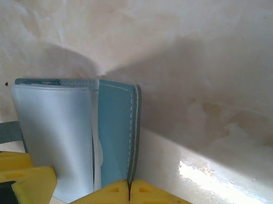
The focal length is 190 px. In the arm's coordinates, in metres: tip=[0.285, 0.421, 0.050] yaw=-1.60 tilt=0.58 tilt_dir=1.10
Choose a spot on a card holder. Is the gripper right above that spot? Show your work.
Card holder: pixel (114, 121)
Where the gripper would land: (159, 161)
Error right in the picture ≈ -0.027 m
Error up in the picture ≈ 0.026 m
Picture right, in the arm's axes = (cos(yaw), sin(yaw)) = (cos(-1.60), sin(-1.60)) = (-0.029, -1.000)
Picture up, in the arm's axes = (-sin(yaw), cos(yaw)) = (1.000, -0.029)
Move = error right × picture right + error up × picture up = -0.027 × (-0.029, -1.000) + 0.026 × (1.000, -0.029) = (0.027, 0.026) m
New position = tip + move = (0.285, 0.421) + (0.027, 0.026) = (0.312, 0.447) m
Distance to move = √(0.027² + 0.026²) = 0.037 m
Lined up (within 0.02 m)? 0.037 ≥ 0.02, so no
